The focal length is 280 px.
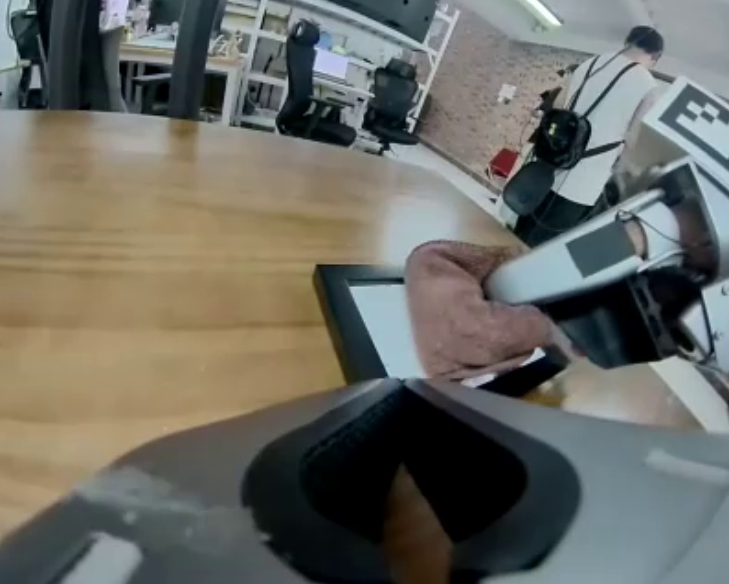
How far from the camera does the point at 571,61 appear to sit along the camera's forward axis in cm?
212.1

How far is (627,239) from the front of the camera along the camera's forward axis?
0.097m

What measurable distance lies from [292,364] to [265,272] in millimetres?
66

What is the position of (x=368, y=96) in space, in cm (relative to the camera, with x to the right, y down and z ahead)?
(0.7, -188.2, 226.5)

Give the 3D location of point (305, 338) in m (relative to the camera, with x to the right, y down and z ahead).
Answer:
(-0.031, 0.025, 0.147)

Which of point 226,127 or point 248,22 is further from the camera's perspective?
point 248,22

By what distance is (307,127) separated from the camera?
1655 mm

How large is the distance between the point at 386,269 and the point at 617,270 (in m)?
0.137

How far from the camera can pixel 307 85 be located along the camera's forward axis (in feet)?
5.214

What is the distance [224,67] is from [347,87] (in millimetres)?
1182

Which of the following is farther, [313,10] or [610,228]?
[313,10]

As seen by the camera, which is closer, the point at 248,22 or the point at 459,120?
the point at 248,22

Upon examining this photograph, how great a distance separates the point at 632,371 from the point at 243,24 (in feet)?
10.674

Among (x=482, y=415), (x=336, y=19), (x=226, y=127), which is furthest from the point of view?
(x=336, y=19)

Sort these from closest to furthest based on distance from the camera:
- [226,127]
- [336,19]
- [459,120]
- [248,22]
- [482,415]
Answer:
[482,415], [226,127], [248,22], [336,19], [459,120]

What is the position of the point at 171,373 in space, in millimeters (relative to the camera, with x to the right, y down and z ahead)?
(-84, 38, 111)

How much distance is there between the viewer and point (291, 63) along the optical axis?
142.9 cm

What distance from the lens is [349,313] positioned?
153mm

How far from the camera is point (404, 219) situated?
0.950 feet

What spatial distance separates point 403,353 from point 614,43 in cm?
423.7

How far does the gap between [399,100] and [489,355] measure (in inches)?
117.42

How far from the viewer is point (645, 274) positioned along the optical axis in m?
0.129

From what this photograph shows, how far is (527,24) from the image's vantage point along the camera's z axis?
2.321m
